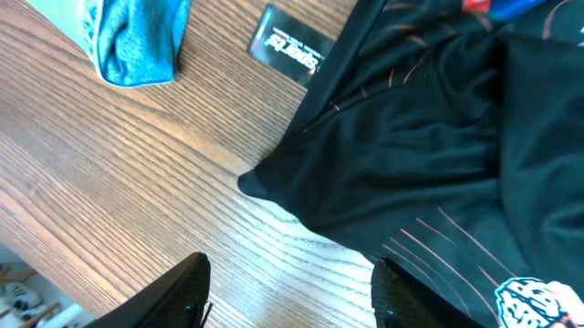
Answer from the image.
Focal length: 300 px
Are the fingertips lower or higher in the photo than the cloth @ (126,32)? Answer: In the photo, the fingertips appear lower than the cloth @ (126,32).
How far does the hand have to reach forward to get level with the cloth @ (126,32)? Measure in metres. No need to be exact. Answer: The cloth @ (126,32): 0.11 m.
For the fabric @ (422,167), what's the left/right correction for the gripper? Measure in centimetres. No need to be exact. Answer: 7 cm to the right or so.
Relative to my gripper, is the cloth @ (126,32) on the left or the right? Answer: The cloth @ (126,32)? left.
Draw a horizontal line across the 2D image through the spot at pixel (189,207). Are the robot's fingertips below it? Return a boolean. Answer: True.
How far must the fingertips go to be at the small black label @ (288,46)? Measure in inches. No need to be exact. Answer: Around 5 in, I'd say.
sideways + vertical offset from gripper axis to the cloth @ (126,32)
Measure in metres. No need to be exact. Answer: The gripper should go 0.09 m to the left and 0.07 m up.
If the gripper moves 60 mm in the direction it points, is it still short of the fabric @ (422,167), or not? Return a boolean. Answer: True
